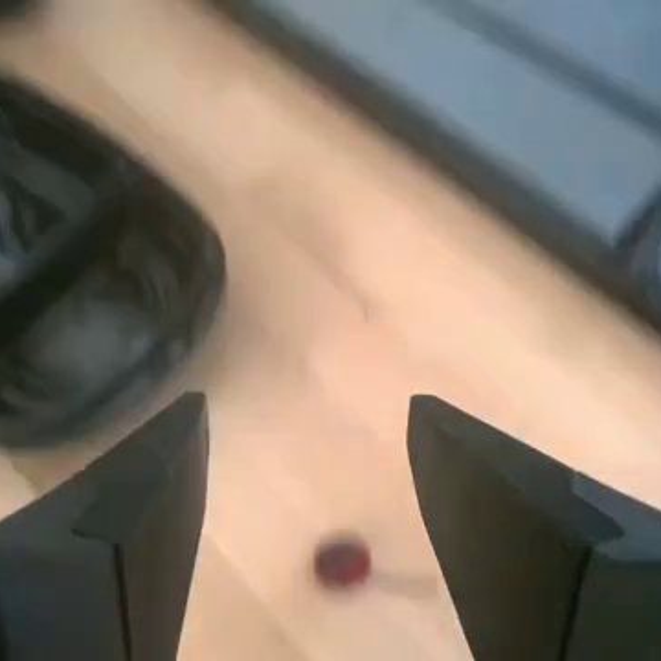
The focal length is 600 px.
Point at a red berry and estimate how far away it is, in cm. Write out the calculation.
Position in the image: (342, 562)
Opposite edges: (314, 563), (369, 563)
Apparent size = 369 - 314 = 55 px
True size: about 2.4 cm
Distance from the camera = focal length * true size / apparent size = 600 * 2.4 / 55 = 26.2 cm
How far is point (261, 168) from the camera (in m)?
0.35
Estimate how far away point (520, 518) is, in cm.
7.3
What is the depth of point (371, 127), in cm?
36.3
